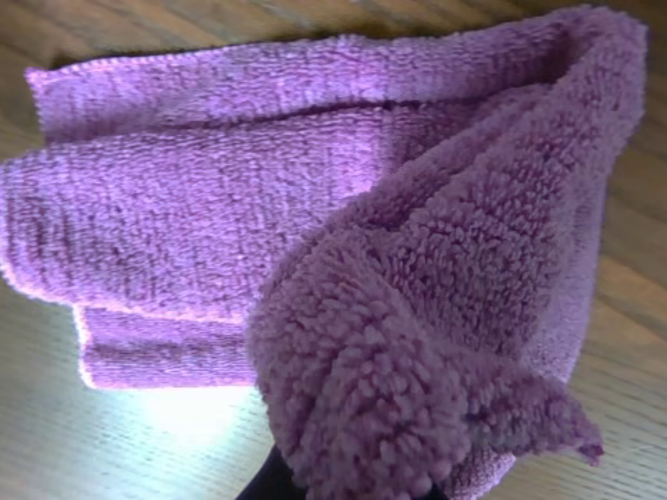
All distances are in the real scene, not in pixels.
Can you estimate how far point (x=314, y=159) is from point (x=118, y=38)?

roughly 2.8 inches

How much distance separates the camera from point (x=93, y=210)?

roughly 5.5 inches

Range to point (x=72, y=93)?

roughly 5.7 inches

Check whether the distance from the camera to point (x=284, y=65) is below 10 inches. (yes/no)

yes

